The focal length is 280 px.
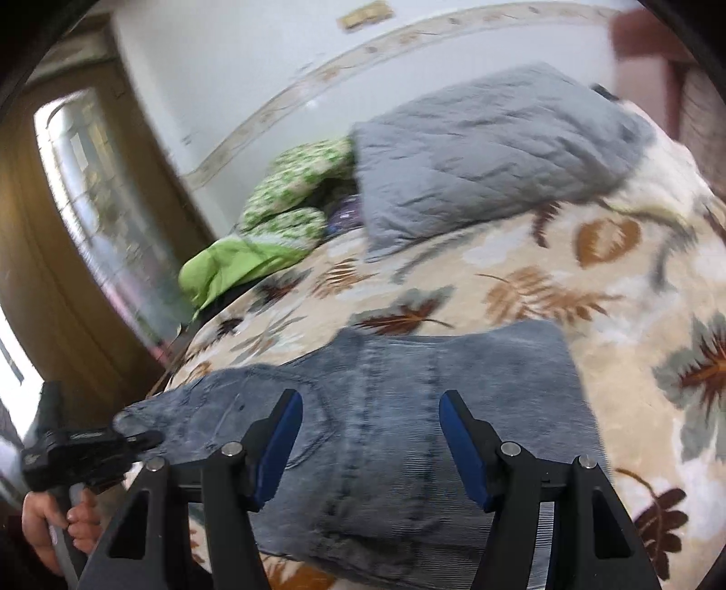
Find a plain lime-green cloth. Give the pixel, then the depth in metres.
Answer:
(223,268), 0.633 metres

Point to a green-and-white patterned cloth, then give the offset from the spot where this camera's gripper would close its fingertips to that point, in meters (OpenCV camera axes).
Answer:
(295, 195), offset (-0.187, -0.356, 0.519)

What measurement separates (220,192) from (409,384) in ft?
4.263

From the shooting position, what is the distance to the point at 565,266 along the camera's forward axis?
28.0 cm

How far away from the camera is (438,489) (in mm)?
148

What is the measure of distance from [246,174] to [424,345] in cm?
113.4

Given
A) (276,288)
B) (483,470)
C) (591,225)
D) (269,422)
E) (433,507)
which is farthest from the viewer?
(276,288)

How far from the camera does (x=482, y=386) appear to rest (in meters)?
0.189

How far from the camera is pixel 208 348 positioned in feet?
1.820

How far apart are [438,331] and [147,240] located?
1.168 metres

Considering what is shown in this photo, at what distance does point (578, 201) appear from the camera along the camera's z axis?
364 mm

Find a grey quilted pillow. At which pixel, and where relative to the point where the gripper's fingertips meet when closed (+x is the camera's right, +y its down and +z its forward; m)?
[490, 150], offset (0.208, -0.327, 0.250)

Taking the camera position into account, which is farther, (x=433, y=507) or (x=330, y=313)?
(x=330, y=313)

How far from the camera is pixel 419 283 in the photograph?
397 millimetres

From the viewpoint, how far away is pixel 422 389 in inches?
8.47

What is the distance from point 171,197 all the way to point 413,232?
3.732 ft

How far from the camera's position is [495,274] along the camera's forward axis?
333 millimetres

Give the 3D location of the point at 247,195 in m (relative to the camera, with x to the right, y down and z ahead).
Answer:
(-0.531, -0.551, 1.057)

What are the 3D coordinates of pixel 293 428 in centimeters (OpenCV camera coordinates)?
(-3.0, 4.2, 10.2)

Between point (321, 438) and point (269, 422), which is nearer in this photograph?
point (269, 422)
